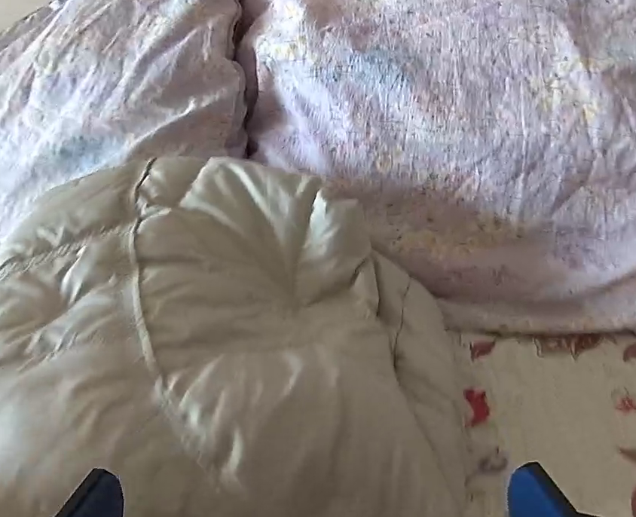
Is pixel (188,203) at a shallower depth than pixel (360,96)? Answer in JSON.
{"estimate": true}
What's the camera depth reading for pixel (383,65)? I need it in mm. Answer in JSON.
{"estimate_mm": 320}
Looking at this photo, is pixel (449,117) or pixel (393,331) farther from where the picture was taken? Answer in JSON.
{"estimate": "pixel (449,117)"}
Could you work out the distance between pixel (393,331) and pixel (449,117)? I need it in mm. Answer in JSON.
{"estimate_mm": 173}
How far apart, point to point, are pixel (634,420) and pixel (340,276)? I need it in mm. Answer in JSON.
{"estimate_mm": 222}
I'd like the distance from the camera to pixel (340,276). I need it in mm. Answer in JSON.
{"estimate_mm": 248}
